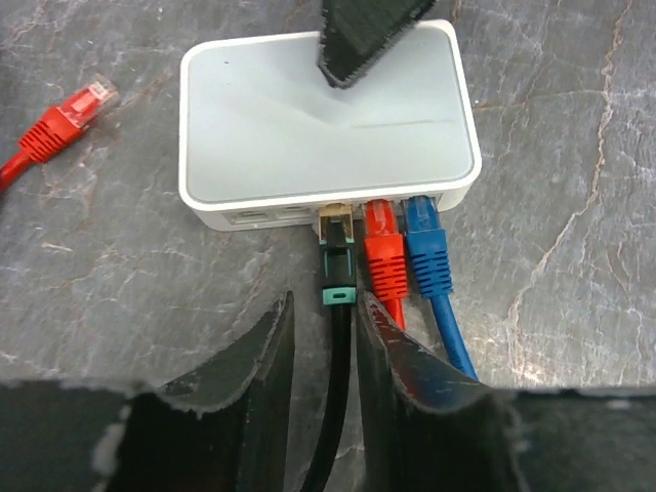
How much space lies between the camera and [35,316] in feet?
0.539

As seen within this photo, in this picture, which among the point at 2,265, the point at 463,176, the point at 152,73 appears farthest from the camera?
the point at 152,73

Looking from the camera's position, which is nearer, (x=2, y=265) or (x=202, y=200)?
(x=202, y=200)

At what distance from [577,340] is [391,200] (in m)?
0.082

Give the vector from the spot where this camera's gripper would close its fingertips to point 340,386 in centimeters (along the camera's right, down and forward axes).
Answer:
(0.5, 2.9, 0.1)

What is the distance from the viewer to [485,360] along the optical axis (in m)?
0.153

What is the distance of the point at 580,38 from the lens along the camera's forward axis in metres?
0.188

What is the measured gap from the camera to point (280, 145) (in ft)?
0.504

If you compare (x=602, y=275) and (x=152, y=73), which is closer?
(x=602, y=275)

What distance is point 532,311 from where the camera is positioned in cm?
15.7

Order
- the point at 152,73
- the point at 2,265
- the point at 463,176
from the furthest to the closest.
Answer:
the point at 152,73 → the point at 2,265 → the point at 463,176

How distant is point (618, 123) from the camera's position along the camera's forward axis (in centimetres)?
17.6

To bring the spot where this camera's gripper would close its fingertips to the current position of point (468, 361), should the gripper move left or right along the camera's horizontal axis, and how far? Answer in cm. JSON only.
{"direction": "right", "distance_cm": 4.8}

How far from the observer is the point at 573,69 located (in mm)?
184

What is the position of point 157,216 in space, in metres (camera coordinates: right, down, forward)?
(-0.066, -0.011, 0.173)

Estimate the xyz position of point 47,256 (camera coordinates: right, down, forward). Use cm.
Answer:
(-10.8, 0.4, 17.1)

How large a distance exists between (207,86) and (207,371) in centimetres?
11.4

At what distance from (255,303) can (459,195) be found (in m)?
0.082

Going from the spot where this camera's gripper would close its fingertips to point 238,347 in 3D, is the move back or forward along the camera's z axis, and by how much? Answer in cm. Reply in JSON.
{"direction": "back", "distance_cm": 5.3}

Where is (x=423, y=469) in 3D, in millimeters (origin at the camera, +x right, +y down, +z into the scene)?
(12, 28, 55)

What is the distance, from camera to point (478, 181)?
0.172 meters

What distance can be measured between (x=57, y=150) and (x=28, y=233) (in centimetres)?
3.5

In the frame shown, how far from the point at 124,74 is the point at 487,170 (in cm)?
15.8

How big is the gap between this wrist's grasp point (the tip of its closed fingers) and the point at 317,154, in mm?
50

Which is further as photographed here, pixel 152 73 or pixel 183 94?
pixel 152 73

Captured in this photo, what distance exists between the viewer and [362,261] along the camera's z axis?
0.539 feet

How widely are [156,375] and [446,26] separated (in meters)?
0.165
